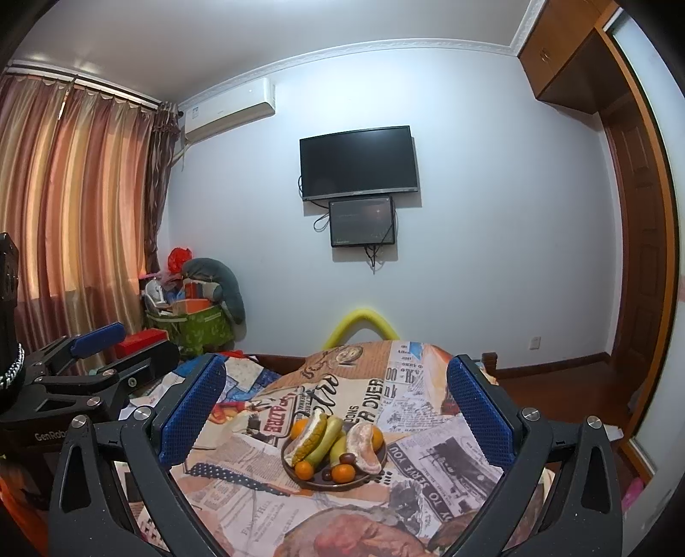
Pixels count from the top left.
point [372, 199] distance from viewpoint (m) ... 1.5
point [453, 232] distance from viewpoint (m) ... 1.5
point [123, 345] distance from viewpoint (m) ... 0.9
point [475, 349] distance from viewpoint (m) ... 1.6
